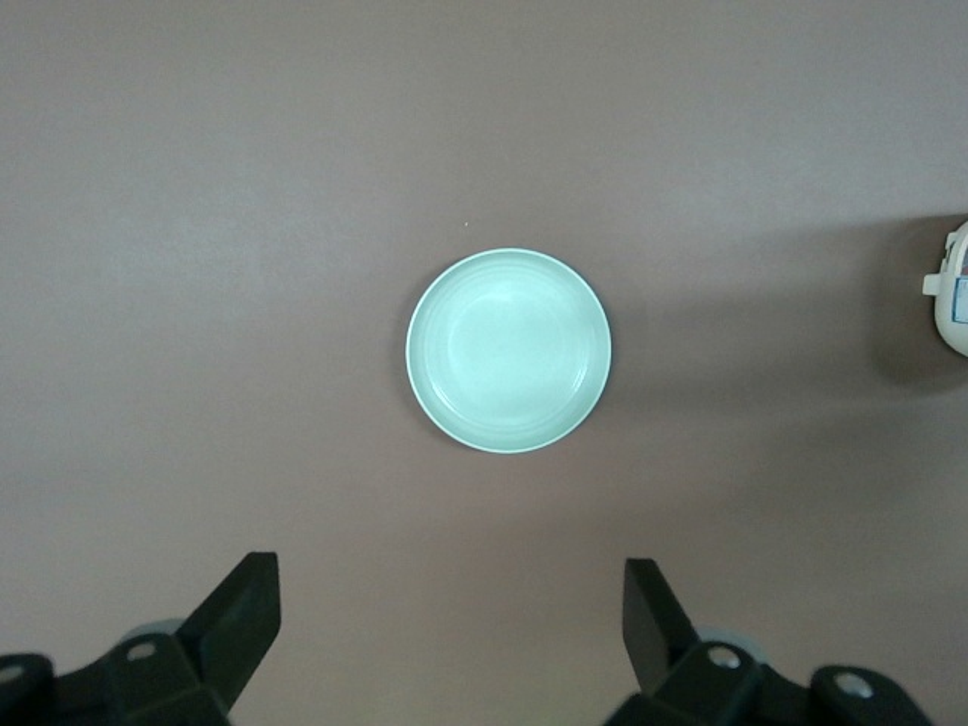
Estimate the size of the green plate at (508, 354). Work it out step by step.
Real span ≈ 18.5 cm
Endpoints: (508, 248), (508, 452)
Span in the image = 452 - 248 = 204 px
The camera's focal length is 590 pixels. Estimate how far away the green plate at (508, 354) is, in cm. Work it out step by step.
Depth = focal length × real span / span in the image = 590 × 18.5 / 204 = 53.5 cm
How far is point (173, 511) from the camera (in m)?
0.562
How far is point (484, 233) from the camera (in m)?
0.526
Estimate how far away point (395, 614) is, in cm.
57.8
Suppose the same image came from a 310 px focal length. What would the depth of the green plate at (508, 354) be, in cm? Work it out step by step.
Depth = focal length × real span / span in the image = 310 × 18.5 / 204 = 28.1 cm
